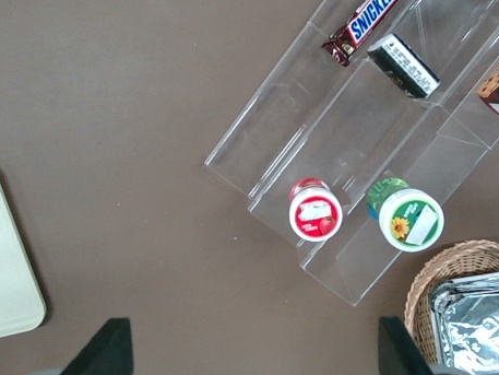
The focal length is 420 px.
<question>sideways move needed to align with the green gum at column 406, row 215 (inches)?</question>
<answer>4.6 in right</answer>
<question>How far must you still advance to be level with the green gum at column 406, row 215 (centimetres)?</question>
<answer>~21.5 cm</answer>
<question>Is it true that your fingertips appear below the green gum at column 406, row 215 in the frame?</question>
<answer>yes</answer>
